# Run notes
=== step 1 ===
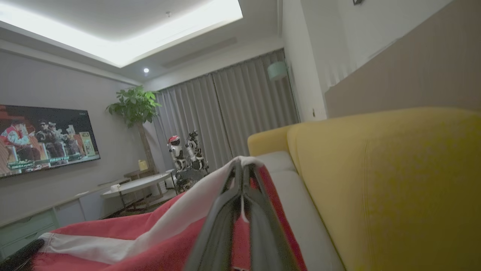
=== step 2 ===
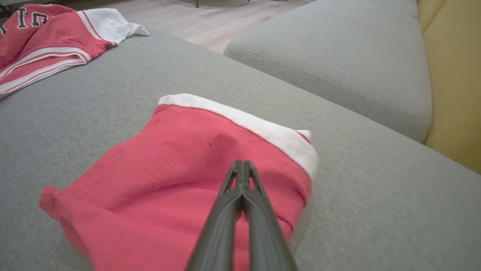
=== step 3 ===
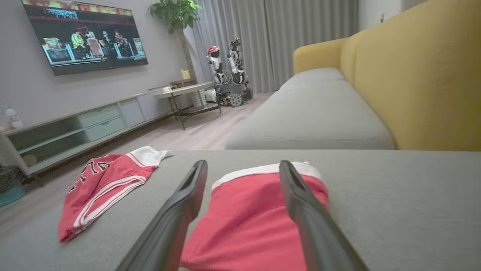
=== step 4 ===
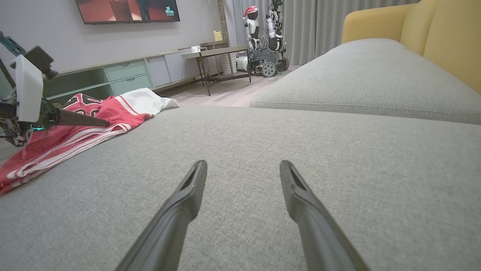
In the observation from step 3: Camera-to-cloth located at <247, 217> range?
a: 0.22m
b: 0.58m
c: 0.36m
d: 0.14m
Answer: a
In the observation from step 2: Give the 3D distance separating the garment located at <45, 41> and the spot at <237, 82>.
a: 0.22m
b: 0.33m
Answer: b
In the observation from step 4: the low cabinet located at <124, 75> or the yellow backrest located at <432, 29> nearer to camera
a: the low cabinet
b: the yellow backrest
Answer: b
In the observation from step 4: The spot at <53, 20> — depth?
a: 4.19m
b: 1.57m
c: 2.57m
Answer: b
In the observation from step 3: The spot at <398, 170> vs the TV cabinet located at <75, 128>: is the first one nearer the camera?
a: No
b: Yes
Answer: b
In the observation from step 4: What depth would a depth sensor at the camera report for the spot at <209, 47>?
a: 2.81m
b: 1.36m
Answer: a
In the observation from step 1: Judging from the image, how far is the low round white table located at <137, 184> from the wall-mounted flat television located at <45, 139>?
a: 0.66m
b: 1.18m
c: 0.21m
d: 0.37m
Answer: b
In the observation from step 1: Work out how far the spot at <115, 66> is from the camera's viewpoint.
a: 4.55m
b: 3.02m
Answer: b
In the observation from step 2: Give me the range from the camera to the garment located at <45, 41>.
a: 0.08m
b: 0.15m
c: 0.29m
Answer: c
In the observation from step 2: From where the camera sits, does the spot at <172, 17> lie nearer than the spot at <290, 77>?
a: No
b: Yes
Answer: a
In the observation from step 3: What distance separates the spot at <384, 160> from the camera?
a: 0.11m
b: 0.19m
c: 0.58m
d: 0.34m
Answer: d
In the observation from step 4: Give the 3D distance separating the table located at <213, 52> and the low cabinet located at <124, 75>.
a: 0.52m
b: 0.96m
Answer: b
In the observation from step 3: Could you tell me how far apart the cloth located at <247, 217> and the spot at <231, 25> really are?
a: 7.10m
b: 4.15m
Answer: b
